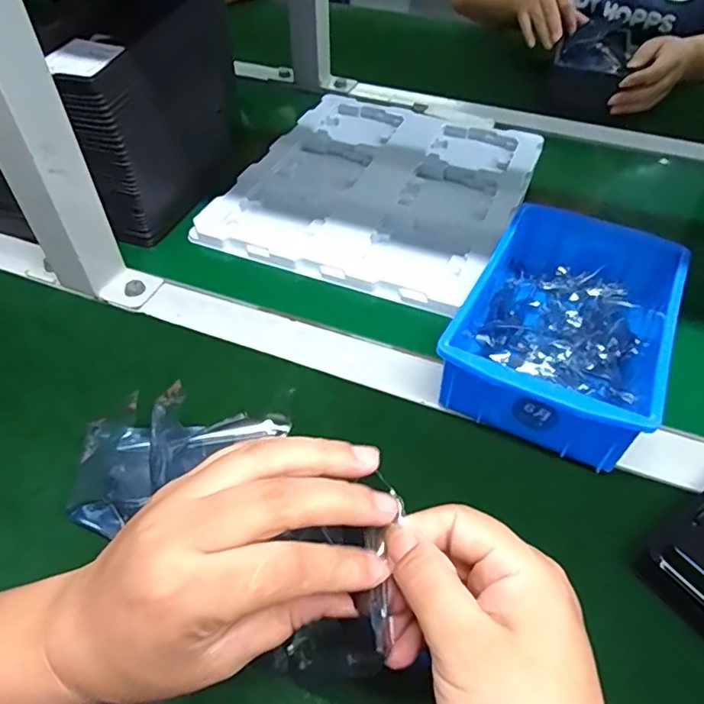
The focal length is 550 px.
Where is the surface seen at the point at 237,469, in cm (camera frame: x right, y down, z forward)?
(-4.2, 4.3, 20.0)

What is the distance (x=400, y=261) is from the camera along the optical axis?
1.636 feet

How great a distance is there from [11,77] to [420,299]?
1.047 ft

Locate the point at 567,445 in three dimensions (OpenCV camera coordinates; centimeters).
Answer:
(13.8, 6.0, 35.0)

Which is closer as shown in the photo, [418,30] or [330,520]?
[330,520]

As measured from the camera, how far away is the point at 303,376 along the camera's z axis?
1.354ft

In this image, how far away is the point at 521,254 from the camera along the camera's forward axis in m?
0.478

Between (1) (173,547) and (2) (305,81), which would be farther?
(2) (305,81)

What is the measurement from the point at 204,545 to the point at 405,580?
2.92 inches

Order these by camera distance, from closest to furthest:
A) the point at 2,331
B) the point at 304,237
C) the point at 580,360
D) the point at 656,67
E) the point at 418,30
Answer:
the point at 580,360 < the point at 2,331 < the point at 304,237 < the point at 656,67 < the point at 418,30

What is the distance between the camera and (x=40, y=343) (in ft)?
1.401

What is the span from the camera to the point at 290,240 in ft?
1.690

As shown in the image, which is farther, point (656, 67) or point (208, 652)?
point (656, 67)

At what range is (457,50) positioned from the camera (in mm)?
939

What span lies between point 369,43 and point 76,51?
0.556 m

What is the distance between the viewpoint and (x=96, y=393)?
392mm

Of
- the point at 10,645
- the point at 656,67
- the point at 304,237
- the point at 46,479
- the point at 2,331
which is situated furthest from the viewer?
the point at 656,67

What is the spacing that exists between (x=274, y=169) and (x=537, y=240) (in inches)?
11.38

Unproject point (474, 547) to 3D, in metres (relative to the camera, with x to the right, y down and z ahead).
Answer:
(0.047, 0.076, 0.212)

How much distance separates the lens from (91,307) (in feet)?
1.488

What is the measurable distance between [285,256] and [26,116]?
0.717 ft

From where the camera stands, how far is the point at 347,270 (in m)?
0.479

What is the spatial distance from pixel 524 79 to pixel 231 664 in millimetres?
991
